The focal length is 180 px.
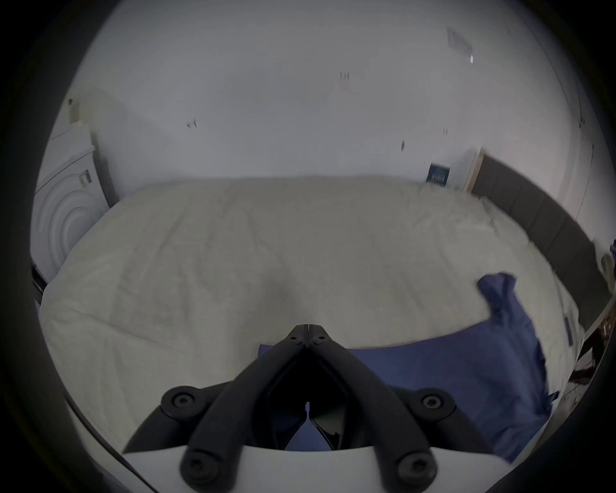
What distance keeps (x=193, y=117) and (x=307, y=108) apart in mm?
479

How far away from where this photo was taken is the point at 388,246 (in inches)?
15.09

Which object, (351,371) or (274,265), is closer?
(351,371)

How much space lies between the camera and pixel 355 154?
2.443 feet

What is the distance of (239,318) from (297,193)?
17.39 inches

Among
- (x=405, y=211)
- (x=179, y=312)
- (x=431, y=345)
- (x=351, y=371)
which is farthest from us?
(x=405, y=211)

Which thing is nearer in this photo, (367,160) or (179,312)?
(179,312)

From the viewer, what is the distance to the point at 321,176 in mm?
746

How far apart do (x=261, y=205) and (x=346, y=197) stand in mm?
268

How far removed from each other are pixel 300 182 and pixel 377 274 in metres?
0.481

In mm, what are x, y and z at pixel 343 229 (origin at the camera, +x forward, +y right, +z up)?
(424, 82, 43)

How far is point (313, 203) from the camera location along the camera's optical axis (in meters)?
0.521

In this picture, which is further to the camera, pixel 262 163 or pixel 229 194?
pixel 262 163

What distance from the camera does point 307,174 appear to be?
2.556 feet

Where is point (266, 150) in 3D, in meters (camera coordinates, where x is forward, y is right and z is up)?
(0.688, -0.180, 0.411)

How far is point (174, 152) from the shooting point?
607 mm

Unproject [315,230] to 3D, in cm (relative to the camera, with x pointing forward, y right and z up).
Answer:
(41.0, 1.7, 3.7)

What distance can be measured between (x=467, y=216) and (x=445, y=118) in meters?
0.566

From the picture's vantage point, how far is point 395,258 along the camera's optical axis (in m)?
0.353

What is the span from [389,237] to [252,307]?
13.36 inches

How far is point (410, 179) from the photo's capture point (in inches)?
33.16

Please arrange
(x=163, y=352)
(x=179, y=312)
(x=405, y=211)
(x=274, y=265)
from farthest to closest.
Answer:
(x=405, y=211) > (x=274, y=265) > (x=179, y=312) > (x=163, y=352)

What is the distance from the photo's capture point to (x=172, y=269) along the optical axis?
287mm
